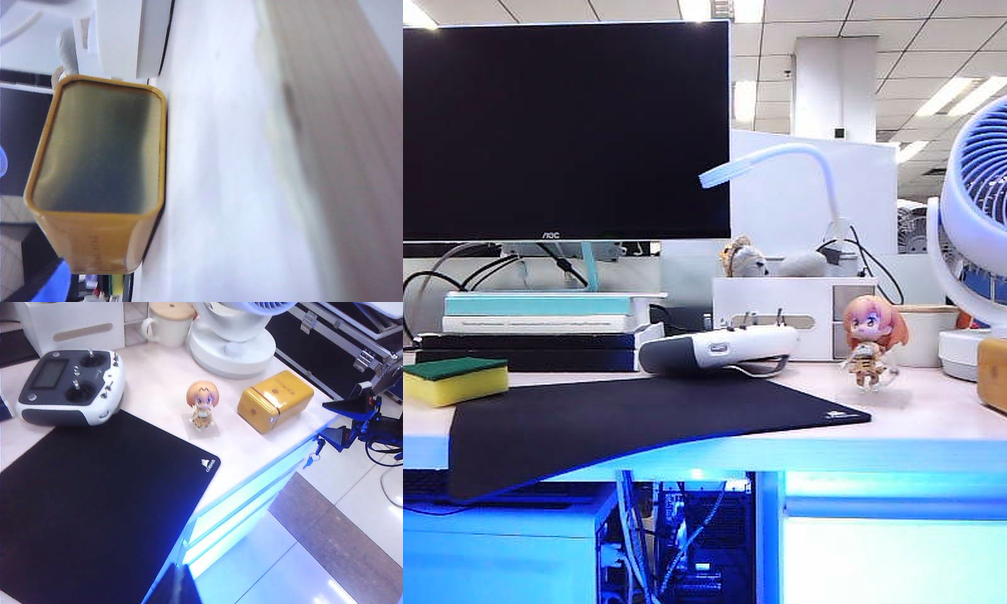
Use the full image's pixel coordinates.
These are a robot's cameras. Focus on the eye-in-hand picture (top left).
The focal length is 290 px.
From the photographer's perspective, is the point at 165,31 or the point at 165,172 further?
the point at 165,31

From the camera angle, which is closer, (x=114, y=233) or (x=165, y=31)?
(x=114, y=233)

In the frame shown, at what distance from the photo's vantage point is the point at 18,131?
0.666 m

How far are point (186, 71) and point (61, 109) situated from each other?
0.228ft

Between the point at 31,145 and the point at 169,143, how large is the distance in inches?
27.34

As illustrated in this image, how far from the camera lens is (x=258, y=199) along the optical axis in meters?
0.041

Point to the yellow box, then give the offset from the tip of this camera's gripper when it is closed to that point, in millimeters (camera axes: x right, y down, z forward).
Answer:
(101, 177), offset (-39, -25, 38)

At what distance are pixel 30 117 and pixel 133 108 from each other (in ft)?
1.921

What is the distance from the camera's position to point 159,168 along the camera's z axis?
143 mm

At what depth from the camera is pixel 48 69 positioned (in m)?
0.738

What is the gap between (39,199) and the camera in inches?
4.76

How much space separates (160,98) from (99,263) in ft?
0.383

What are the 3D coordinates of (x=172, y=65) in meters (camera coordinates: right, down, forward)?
(-0.019, -0.050, 0.171)

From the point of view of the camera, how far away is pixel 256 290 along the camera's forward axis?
1.60 inches

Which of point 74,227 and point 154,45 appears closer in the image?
point 74,227

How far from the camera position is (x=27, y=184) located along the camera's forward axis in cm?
12.3

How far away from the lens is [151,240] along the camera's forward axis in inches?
7.55

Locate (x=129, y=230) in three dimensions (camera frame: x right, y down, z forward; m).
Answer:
(-0.037, 0.039, 0.139)
